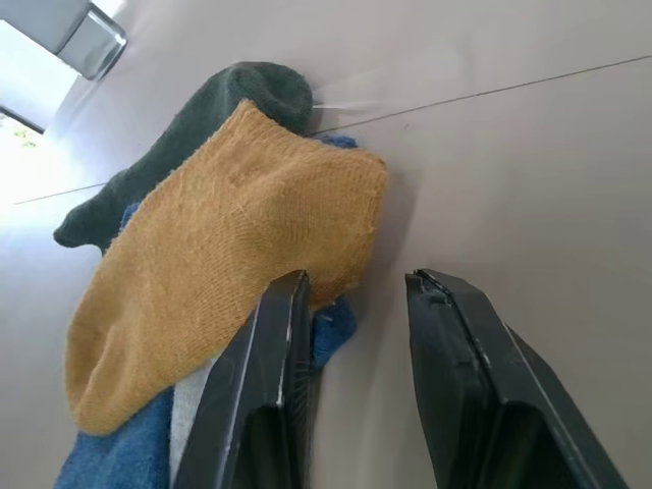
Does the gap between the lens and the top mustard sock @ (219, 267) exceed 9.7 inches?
No
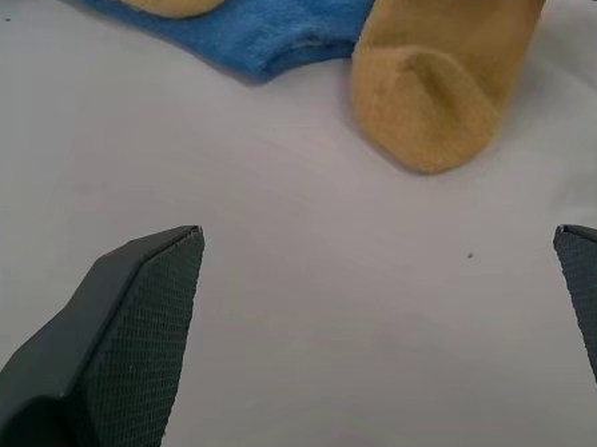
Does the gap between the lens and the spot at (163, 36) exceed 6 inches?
Yes
